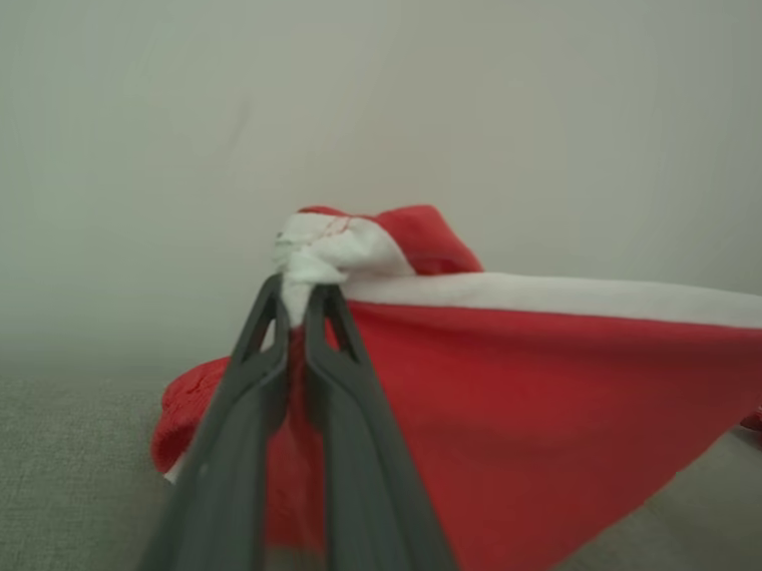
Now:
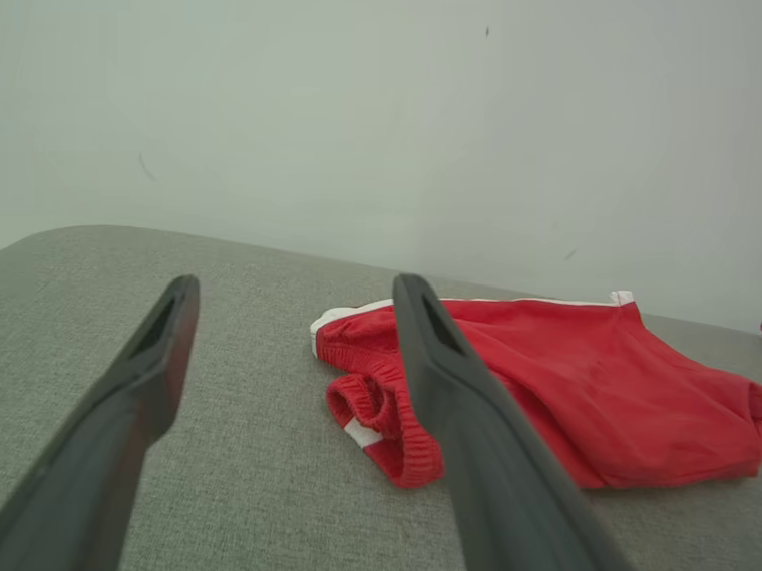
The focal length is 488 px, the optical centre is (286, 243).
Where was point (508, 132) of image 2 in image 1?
[400, 147]
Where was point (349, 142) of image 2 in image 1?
[143, 157]
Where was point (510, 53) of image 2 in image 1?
[414, 20]
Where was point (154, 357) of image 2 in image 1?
on the gripper
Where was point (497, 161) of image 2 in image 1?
[382, 190]
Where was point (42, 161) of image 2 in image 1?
out of view
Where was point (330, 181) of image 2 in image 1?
[111, 225]
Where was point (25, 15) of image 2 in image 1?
out of view
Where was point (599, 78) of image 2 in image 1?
[525, 73]
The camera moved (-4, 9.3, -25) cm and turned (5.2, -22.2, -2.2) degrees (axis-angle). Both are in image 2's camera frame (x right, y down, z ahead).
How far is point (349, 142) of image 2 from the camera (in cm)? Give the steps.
Match in image 1: (143, 157)
Lens distortion: small
Corrected for the turn = (143, 157) rotated by (-5.2, 22.2, 2.2) degrees = (339, 203)
Parallax in y = 203 - 142 = 61 px
Pixels from centre = 203 - 243 = -40 px
Depth = (focal length * move down - pixels from centre * move ahead) / parallax = (488 * 9.3 - (-40) * (-25)) / 61 = (4538.4 - 1000) / 61 = 3538.4 / 61 = 58.0 cm
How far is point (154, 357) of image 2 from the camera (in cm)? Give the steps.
Match in image 1: it moves with the camera, so can't triangulate
Depth by eye: about 8.4 cm
